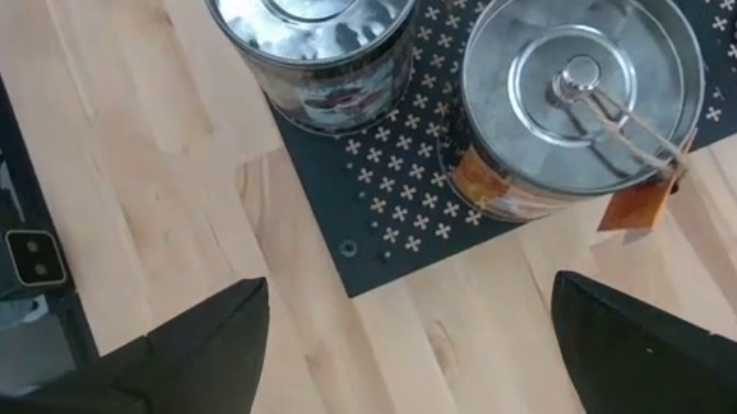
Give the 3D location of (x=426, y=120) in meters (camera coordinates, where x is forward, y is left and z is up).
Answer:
(0.247, -0.029, 0.043)

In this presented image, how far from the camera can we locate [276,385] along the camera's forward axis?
0.374m

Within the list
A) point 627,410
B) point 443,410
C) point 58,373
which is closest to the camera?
point 627,410

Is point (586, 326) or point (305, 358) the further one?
point (305, 358)

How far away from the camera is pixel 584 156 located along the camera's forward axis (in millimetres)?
156

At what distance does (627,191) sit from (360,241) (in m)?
0.121

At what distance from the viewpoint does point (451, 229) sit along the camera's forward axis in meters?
0.242

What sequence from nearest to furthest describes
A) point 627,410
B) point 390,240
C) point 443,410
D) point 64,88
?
point 627,410
point 390,240
point 443,410
point 64,88

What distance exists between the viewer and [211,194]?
390 millimetres

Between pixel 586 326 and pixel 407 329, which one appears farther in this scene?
pixel 407 329

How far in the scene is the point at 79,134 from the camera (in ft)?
1.312

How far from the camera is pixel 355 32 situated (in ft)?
0.541

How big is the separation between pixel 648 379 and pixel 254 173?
1.135ft

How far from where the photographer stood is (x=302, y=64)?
16.0 centimetres

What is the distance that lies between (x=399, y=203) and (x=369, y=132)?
3.9 cm

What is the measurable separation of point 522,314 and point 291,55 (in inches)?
11.09

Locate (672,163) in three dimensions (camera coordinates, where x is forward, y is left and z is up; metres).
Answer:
(0.150, -0.094, 0.014)

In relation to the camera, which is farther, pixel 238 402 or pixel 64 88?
pixel 64 88

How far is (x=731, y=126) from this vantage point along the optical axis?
24.0 centimetres

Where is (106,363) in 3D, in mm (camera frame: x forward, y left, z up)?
(66, 35, -21)

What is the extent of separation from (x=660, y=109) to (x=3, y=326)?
1.510 meters

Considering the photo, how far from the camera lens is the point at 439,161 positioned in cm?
24.5

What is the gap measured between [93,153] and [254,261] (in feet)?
0.526
